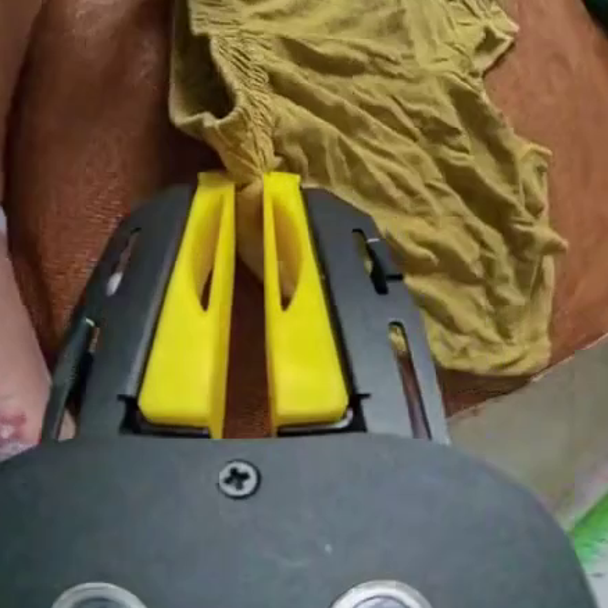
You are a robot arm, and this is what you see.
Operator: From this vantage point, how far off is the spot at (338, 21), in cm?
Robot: 28.9 cm.
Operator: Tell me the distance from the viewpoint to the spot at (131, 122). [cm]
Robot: 24.0 cm.
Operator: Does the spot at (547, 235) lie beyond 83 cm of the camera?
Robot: No.
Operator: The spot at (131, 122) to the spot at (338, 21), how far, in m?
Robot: 0.212 m.
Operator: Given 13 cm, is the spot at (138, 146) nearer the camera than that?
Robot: No.
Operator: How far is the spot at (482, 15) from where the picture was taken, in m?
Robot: 0.361 m.
